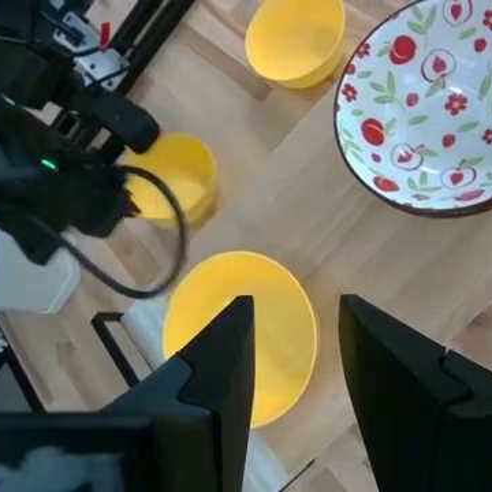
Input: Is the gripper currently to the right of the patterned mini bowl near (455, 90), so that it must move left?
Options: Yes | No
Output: No
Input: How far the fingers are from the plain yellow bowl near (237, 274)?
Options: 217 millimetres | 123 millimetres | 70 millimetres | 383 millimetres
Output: 217 millimetres
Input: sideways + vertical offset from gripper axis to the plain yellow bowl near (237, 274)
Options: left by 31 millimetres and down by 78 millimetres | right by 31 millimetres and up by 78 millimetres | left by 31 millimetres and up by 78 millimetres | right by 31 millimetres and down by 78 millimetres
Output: left by 31 millimetres and down by 78 millimetres
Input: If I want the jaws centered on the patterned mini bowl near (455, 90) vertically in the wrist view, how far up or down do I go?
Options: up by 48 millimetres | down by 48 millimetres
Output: up by 48 millimetres
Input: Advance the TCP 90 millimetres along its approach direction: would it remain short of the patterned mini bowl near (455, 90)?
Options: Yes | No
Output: Yes
